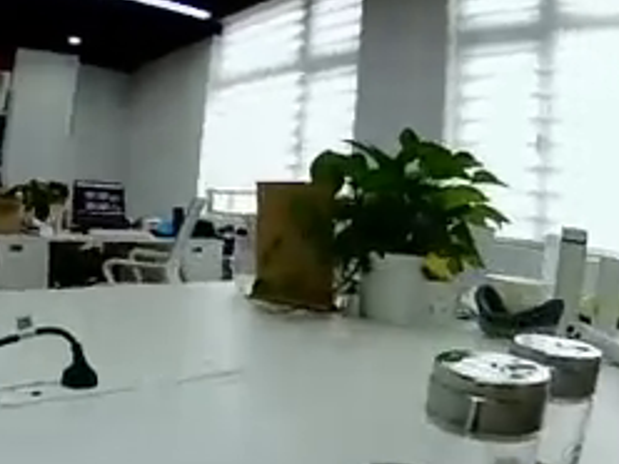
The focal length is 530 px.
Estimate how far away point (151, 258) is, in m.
2.903
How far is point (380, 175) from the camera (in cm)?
93.7
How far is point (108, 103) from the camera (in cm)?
513.7
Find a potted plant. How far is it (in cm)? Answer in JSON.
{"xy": [410, 205], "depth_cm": 91.2}
